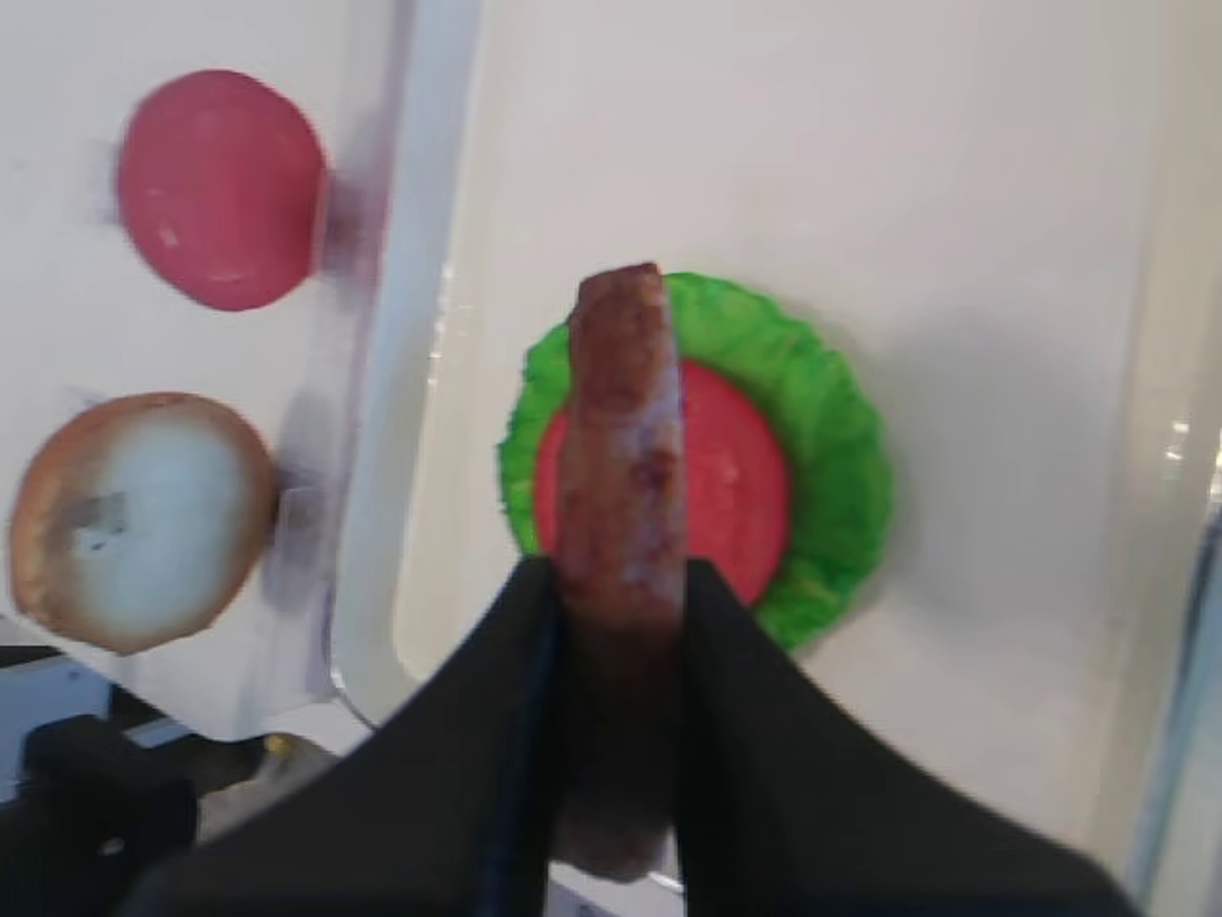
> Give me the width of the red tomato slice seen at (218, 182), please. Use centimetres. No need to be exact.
7 centimetres
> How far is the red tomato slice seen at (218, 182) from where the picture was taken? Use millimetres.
313 millimetres
